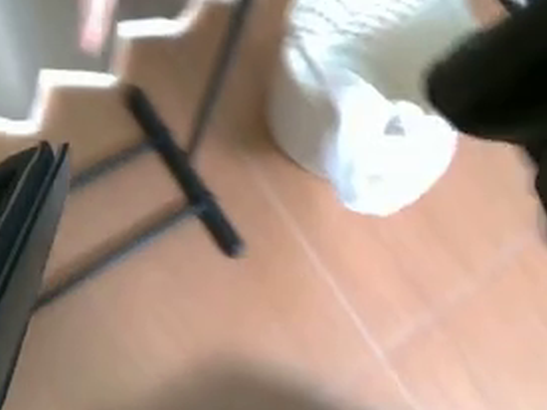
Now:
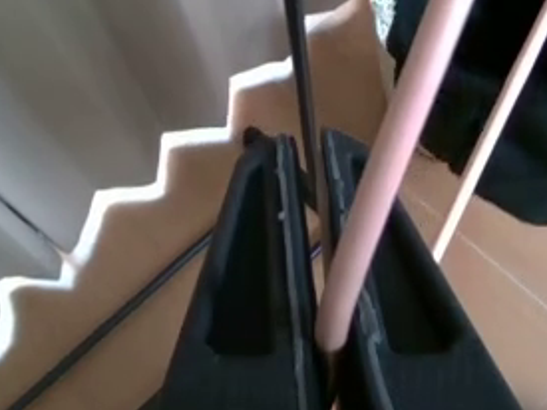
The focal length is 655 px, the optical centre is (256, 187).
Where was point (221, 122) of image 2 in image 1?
[106, 71]
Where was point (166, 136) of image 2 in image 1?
[46, 71]
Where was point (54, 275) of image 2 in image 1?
out of view
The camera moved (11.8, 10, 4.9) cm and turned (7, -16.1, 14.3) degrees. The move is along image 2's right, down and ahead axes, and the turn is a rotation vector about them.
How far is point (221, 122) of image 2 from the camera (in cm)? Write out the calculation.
In image 1: (106, 71)
Lens distortion: small
Corrected for the turn = (106, 71) rotated by (-7, 16.1, -14.3) degrees = (278, 170)
Parallax in x = 278 - 221 = 57 px
Pixels from centre = 278 - 256 = 22 px
Depth = (focal length × move right - pixels from centre × move ahead) / parallax = (655 × 11.8 - 22 × 4.9) / 57 = (7729 - 107.8) / 57 = 7621.2 / 57 = 133.7 cm
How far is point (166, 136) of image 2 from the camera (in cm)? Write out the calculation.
In image 1: (46, 71)
Lens distortion: small
Corrected for the turn = (46, 71) rotated by (-7, 16.1, -14.3) degrees = (226, 185)
Parallax in x = 226 - 166 = 60 px
Pixels from centre = 226 - 256 = -30 px
Depth = (focal length × move right - pixels from centre × move ahead) / parallax = (655 × 11.8 - (-30) × 4.9) / 60 = (7729 - (-147)) / 60 = 7876 / 60 = 131.3 cm
